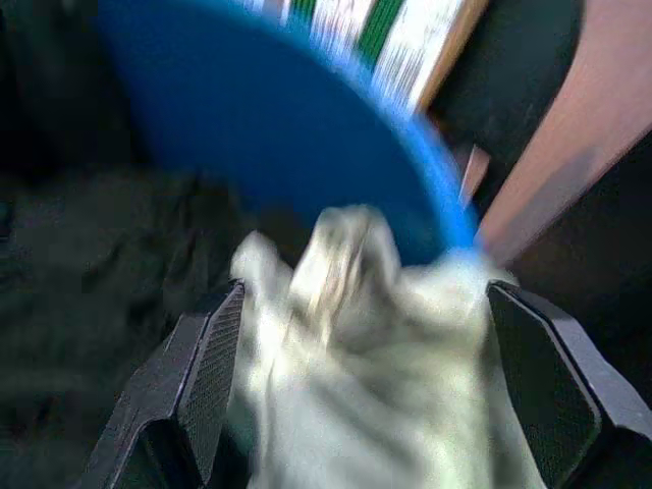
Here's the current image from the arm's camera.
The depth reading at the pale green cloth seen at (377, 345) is 0.122 metres.
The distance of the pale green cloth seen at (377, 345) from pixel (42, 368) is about 0.161 metres.
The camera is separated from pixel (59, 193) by 0.224 metres.
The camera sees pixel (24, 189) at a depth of 0.222 metres.
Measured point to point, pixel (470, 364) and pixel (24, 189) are 0.236 metres apart.
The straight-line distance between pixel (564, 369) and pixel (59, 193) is 0.243 metres.
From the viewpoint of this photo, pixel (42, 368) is 0.188 metres away.
